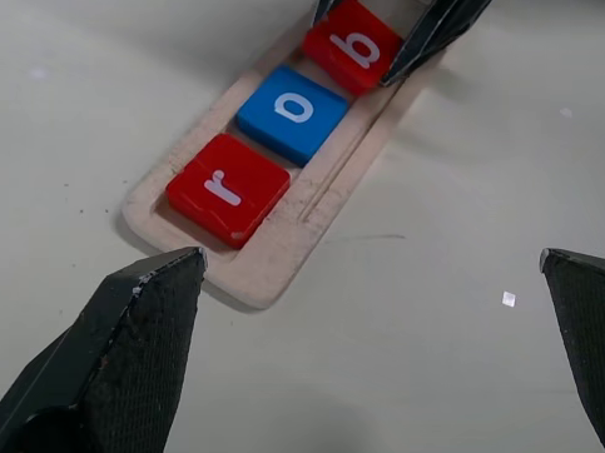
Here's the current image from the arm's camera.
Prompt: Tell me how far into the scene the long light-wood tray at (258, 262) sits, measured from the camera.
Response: 0.158 meters

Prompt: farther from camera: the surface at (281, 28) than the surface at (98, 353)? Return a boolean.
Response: true

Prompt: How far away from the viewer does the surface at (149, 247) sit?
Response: 0.159 meters

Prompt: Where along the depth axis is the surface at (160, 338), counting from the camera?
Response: 0.080 meters

